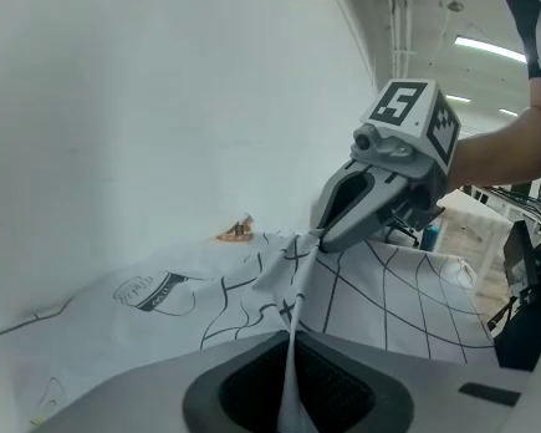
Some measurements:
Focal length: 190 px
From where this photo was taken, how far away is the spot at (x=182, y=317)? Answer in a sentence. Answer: From the lens, the spot at (x=182, y=317) is about 7.6 in away.
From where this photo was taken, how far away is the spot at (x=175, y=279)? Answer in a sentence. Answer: From the lens, the spot at (x=175, y=279) is about 10.4 in away.
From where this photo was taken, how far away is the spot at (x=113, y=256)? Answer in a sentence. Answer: From the lens, the spot at (x=113, y=256) is about 11.1 in away.
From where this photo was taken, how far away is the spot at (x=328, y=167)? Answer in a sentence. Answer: From the lens, the spot at (x=328, y=167) is about 46.5 in away.
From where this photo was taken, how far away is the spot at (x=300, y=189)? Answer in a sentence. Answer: From the lens, the spot at (x=300, y=189) is about 35.1 in away.
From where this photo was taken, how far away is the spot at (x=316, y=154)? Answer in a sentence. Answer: From the lens, the spot at (x=316, y=154) is about 38.9 in away.
